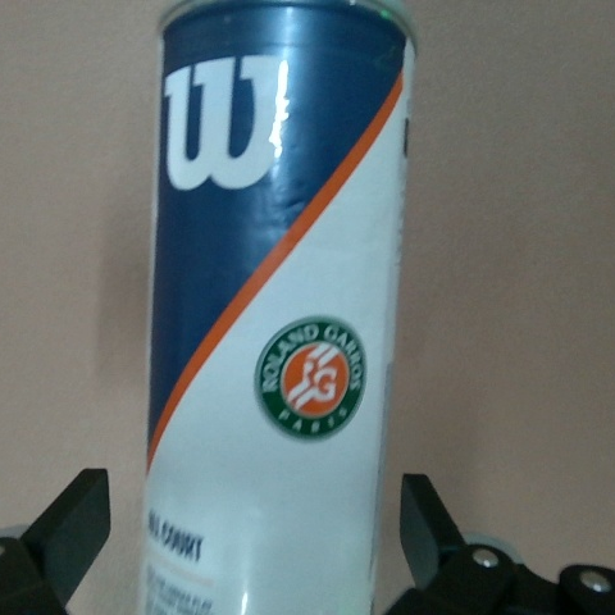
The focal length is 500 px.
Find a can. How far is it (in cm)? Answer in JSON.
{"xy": [281, 156], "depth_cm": 11.1}
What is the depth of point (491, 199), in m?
0.187
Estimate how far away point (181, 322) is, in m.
0.122
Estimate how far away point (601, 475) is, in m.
0.194
